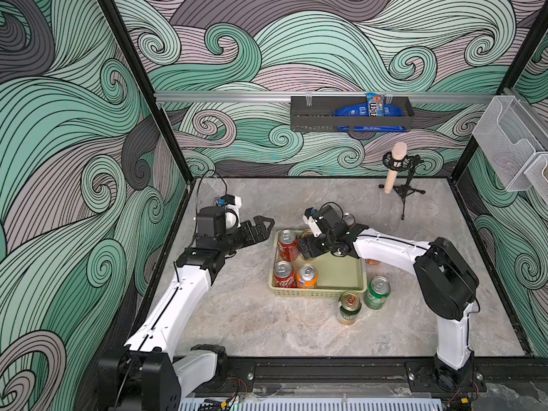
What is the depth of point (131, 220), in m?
0.887
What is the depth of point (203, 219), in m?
0.609
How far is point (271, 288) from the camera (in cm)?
83.6
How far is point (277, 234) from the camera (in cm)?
95.2
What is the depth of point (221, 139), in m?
1.130
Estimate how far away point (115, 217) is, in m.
0.810
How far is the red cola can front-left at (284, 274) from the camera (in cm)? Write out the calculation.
Physical size ≈ 8.2 cm
Edges: (284, 260), (284, 288)
Apparent size = 288 - 260 = 28 px
Focal length ≈ 280 px
Depth = focal length · physical size / apparent size = 280 · 8.2 / 28 = 82.0 cm
